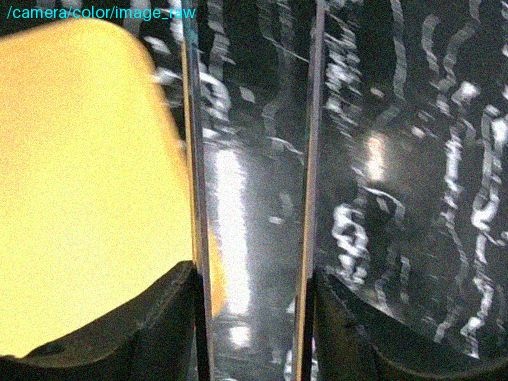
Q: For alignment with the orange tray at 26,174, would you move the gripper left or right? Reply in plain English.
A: Aligning the TCP with the orange tray at 26,174 requires a shift to the left.
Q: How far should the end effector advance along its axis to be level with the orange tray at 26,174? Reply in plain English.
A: The orange tray at 26,174 lies ahead of the gripper tips, along the gripper axis, by 12.4 centimetres.
